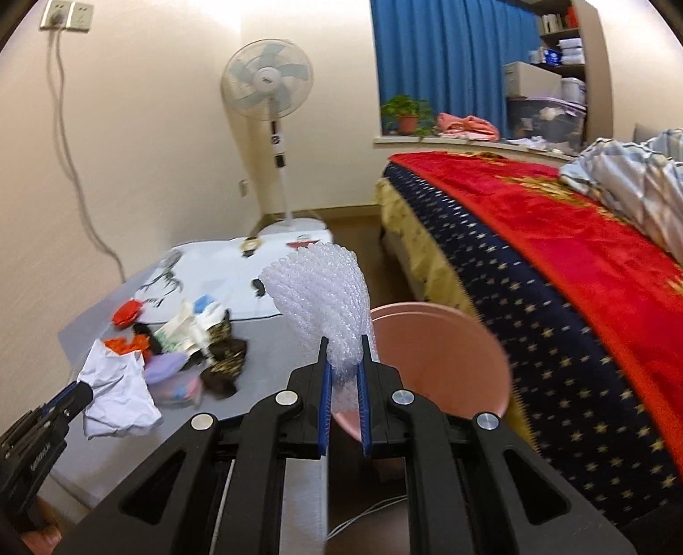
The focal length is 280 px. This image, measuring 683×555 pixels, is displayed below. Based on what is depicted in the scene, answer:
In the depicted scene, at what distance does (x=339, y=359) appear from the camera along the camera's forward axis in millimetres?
120

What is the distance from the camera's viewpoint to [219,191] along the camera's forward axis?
3.538 feet

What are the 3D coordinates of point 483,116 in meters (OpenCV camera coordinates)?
(1.240, -1.420, 1.880)

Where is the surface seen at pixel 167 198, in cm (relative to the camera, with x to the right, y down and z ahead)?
(-52.5, -23.8, 68.5)

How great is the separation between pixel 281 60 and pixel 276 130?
37.9 centimetres

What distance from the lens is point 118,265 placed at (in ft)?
1.572

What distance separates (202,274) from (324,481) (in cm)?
51.4

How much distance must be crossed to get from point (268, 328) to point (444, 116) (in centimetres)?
205.9

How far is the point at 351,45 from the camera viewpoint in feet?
3.819

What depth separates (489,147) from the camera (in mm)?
1473

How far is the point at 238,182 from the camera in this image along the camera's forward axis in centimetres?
129.3

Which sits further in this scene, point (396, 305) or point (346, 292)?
point (396, 305)

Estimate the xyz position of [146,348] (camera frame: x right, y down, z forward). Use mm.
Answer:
(-276, 100, 308)

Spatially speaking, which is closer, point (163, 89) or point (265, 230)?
point (163, 89)

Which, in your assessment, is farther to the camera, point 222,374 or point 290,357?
point 290,357

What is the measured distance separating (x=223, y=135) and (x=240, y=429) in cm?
134.6

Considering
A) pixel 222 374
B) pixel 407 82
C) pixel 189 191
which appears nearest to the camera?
pixel 222 374

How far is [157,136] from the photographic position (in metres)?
0.591

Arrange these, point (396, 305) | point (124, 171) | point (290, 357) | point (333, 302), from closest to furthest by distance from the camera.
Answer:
point (333, 302), point (290, 357), point (396, 305), point (124, 171)

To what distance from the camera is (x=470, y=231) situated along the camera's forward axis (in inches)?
16.11

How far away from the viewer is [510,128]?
1.891 m

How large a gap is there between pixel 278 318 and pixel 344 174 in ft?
4.477

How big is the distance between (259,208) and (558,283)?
5.387 ft
